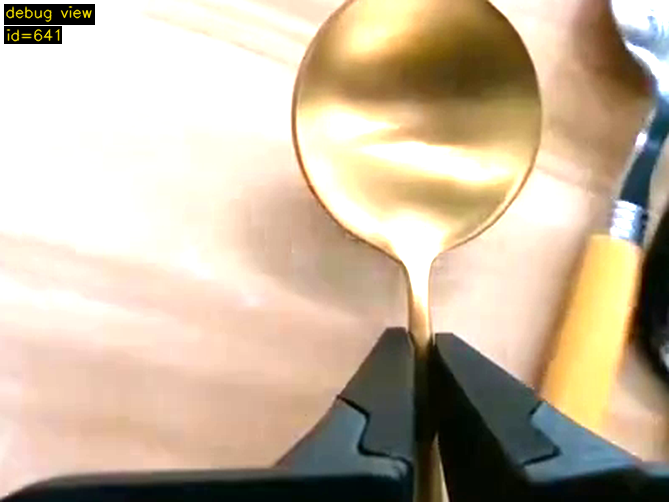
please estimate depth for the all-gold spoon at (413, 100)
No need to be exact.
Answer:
11 cm
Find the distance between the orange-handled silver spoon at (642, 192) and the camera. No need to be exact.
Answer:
12 cm
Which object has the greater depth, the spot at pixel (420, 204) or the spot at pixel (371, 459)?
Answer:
the spot at pixel (420, 204)
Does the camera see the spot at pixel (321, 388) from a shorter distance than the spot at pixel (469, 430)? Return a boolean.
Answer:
false
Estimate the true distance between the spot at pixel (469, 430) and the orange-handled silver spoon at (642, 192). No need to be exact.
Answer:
8 cm
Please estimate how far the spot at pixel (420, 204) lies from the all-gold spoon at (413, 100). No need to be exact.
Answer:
2 cm
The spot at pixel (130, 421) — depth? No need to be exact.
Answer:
11 cm
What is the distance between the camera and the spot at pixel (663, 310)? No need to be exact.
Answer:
11 cm
